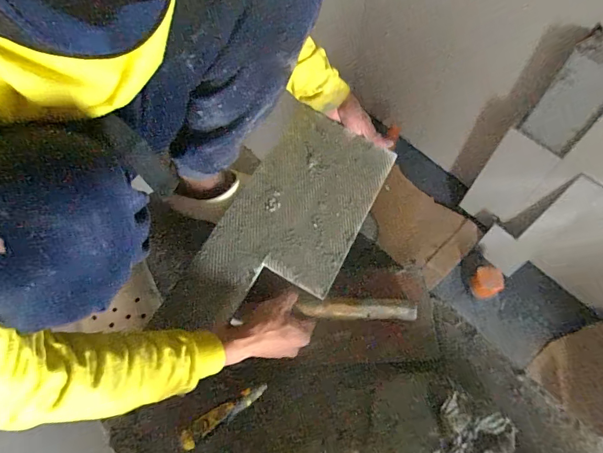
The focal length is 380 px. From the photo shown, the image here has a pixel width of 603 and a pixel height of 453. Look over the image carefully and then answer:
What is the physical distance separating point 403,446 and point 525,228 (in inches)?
55.68

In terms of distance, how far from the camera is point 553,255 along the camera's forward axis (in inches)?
59.70

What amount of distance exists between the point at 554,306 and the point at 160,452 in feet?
5.048

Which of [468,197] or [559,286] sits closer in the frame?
[559,286]

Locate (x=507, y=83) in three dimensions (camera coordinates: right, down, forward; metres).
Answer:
(0.873, -0.609, 1.623)

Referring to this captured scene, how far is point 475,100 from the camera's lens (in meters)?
1.751

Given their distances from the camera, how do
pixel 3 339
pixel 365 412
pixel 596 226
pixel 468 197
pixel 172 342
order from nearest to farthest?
pixel 3 339 < pixel 172 342 < pixel 365 412 < pixel 596 226 < pixel 468 197

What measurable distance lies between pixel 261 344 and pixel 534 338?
4.935 feet

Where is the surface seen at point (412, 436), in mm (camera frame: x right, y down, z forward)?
(135, 256, 473)

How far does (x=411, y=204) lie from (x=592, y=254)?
2.489 feet

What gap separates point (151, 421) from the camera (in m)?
0.559

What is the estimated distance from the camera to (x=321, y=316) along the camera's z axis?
1.857 ft

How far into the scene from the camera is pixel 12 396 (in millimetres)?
285

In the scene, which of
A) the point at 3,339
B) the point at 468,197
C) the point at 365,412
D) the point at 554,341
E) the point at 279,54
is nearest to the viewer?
the point at 3,339

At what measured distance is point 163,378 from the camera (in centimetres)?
38.4

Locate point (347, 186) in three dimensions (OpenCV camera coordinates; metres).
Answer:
(0.073, -0.065, 0.615)

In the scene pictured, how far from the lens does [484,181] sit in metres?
1.768

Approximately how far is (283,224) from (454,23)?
5.543 feet

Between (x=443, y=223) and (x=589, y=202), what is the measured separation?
579 millimetres

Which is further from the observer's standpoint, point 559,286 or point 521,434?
point 559,286

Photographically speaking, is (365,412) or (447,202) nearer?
(365,412)

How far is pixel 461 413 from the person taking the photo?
0.499 metres

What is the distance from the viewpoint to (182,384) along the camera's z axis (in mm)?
400
